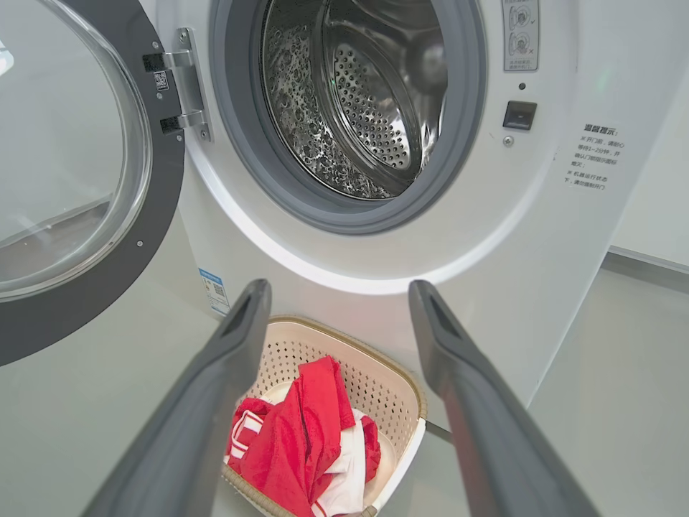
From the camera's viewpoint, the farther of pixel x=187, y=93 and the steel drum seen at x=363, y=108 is the steel drum seen at x=363, y=108.
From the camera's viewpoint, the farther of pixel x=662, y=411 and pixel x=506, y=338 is pixel x=662, y=411.
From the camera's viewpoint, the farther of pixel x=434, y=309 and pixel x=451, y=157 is pixel x=451, y=157.
